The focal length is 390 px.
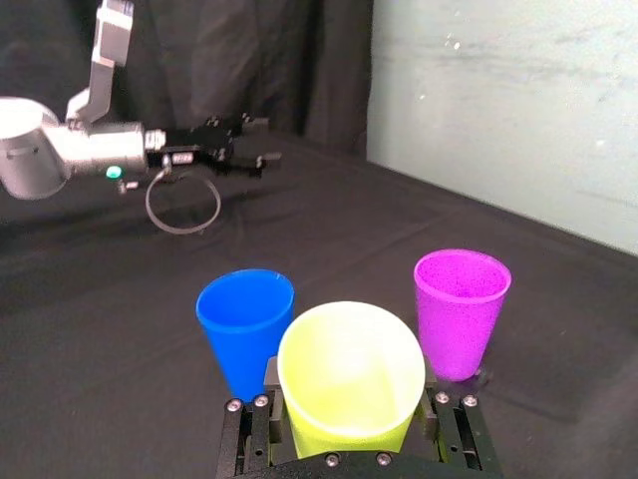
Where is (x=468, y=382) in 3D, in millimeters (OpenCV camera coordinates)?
(108, 102, 290)

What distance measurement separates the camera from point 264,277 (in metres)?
0.284

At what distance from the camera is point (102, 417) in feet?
0.916

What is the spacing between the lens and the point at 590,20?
60.4 cm

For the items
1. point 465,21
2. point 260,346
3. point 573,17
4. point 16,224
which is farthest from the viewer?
point 465,21

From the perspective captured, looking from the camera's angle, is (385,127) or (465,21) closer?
(465,21)

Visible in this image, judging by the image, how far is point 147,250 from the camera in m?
0.483

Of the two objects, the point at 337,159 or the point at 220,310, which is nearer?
the point at 220,310

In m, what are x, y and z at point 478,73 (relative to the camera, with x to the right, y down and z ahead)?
(0.313, -0.346, 0.782)

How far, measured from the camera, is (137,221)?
21.94 inches

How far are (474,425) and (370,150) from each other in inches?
41.31

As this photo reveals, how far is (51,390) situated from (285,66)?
0.793 metres

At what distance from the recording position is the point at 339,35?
0.886 meters

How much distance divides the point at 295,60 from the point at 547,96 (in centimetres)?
52.7

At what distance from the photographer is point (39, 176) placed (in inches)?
15.89

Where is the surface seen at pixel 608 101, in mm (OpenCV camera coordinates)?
(453, -229, 616)

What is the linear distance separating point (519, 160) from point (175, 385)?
73.9 centimetres

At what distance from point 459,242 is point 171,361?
0.336 m

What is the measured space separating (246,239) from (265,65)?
542mm

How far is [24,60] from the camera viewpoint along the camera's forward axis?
688 mm

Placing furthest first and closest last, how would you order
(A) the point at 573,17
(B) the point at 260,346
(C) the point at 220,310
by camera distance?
1. (A) the point at 573,17
2. (C) the point at 220,310
3. (B) the point at 260,346

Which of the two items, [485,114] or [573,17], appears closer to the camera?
[573,17]

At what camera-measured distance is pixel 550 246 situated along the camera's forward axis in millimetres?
448
